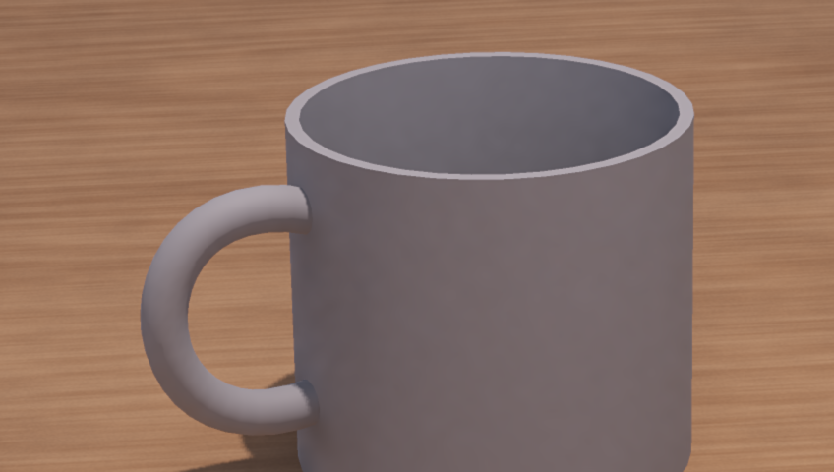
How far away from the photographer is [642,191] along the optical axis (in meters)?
0.653

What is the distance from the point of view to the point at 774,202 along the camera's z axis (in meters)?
0.852

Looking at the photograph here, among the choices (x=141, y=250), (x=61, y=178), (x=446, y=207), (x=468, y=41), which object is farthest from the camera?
(x=468, y=41)

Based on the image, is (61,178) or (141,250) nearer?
(141,250)

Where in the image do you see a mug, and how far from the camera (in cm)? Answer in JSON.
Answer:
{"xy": [464, 271], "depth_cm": 64.6}

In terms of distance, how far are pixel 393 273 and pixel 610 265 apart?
0.146 feet

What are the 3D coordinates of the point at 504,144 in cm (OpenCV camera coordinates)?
(2.0, -2.1, 72.4)

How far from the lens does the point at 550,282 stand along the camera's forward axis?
0.647m

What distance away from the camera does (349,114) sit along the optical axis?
707 mm

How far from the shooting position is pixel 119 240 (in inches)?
32.91

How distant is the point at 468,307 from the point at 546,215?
25mm

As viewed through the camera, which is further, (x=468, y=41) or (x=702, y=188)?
(x=468, y=41)

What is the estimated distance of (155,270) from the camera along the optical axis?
657 mm

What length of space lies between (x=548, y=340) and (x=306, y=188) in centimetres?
6.0

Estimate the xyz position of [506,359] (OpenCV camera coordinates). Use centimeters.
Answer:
(1.8, 2.5, 65.2)

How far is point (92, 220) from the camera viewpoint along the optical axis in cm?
85.1

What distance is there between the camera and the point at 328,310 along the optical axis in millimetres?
667

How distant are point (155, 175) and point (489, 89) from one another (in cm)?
18.8
